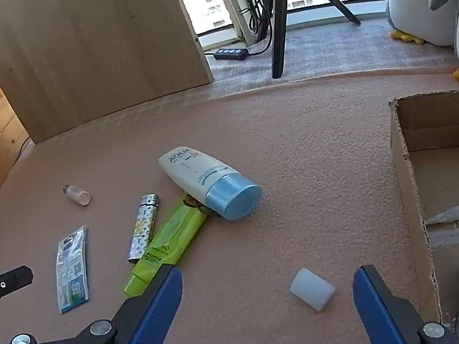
To get the small white cylinder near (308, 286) to the horizontal middle of the wrist-camera image, which way does it need to be moved sideways? Left.
Pretend the robot grabs the box near (453, 209) and brings it to the sunscreen tube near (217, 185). Does the gripper carry it left or right in the frame? Left.
Is a finger opening of 80 millimeters wide enough for the sunscreen tube? Yes or no? Yes.
On the screen, which way vertically is the box near (453, 209) from the small white cylinder? Up or down? Up.
In image coordinates, must the sunscreen tube move up or down to reach the small white cylinder? Down.
